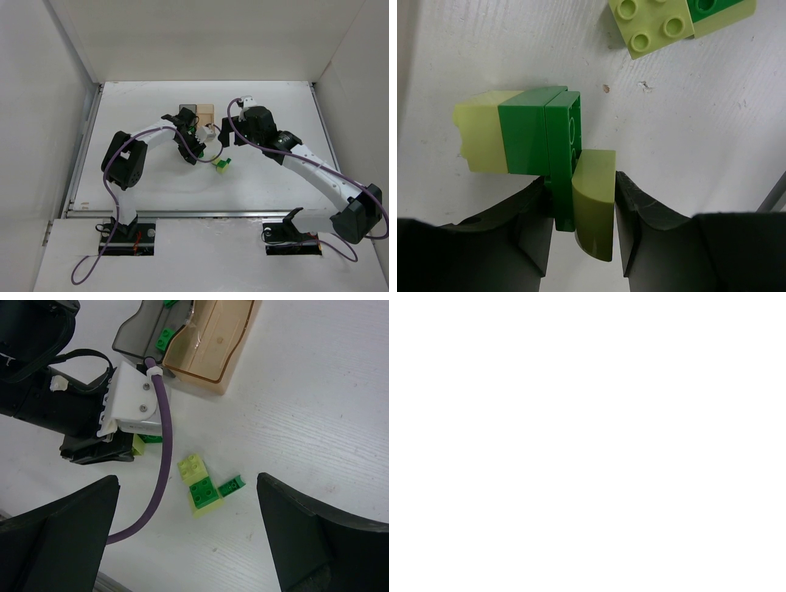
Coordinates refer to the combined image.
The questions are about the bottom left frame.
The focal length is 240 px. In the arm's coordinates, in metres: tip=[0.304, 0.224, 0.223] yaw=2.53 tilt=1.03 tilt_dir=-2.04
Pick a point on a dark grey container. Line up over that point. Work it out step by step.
Dark grey container: at (137, 330)
Going straight down, the gripper lands at: (225, 479)
Offset right in the image: about -0.119 m
Offset up in the image: about 0.221 m
Image right, in the arm's axes = (cos(yaw), sin(yaw)) = (cos(2.53), sin(2.53)) = (-0.819, 0.574)
Image up, in the arm's axes = (-sin(yaw), cos(yaw)) = (-0.574, -0.819)
Move = offset right * image right + offset up * image up = -0.119 * (-0.819, 0.574) + 0.221 * (-0.574, -0.819) = (-0.029, -0.249) m
Goal = tip + move = (0.304, 0.224) + (-0.029, -0.249) = (0.275, -0.025) m
Distance to move = sqrt((-0.029)^2 + (-0.249)^2) = 0.251 m
Lined up before moving (within 0.02 m)? 0.251 >= 0.02, so no
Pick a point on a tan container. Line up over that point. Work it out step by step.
Tan container: at (210, 346)
Going straight down, the gripper lands at: (225, 479)
Offset right in the image: about -0.016 m
Offset up in the image: about 0.199 m
Image right, in the arm's axes = (cos(yaw), sin(yaw)) = (cos(2.53), sin(2.53)) = (-0.819, 0.574)
Image up, in the arm's axes = (-sin(yaw), cos(yaw)) = (-0.574, -0.819)
Move = offset right * image right + offset up * image up = -0.016 * (-0.819, 0.574) + 0.199 * (-0.574, -0.819) = (-0.101, -0.172) m
Goal = tip + move = (0.304, 0.224) + (-0.101, -0.172) = (0.203, 0.052) m
Distance to move = sqrt((-0.101)^2 + (-0.172)^2) = 0.199 m
Lined up before moving (within 0.02 m)? 0.199 >= 0.02, so no
